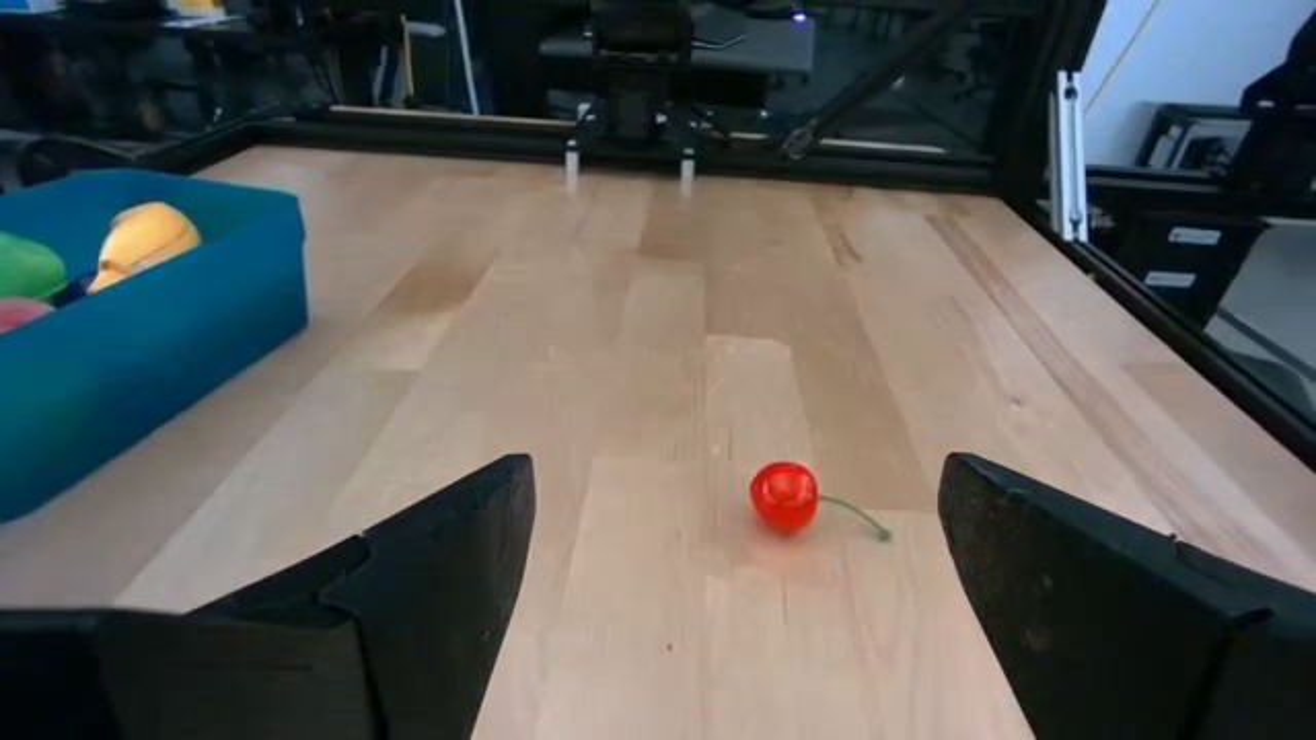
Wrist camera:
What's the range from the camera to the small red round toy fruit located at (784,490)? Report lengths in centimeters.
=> 24.2 centimeters
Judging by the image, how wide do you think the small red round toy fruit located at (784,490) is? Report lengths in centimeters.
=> 2.4 centimeters
